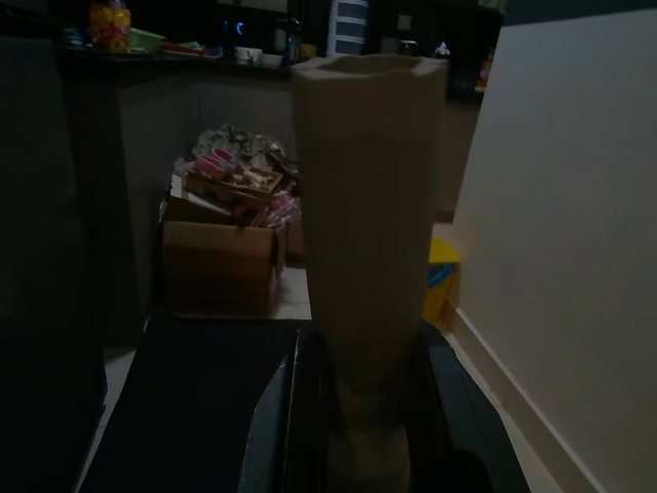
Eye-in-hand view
pixel (390, 443) distance to camera ... 9.3 cm
the pale broom handle @ (363, 235) z-depth ... 7.1 cm
foreground pick, pixel (355, 135) vs pixel (359, 397) ... Pixel (355, 135)
pixel (345, 280) camera range ... 7.5 cm
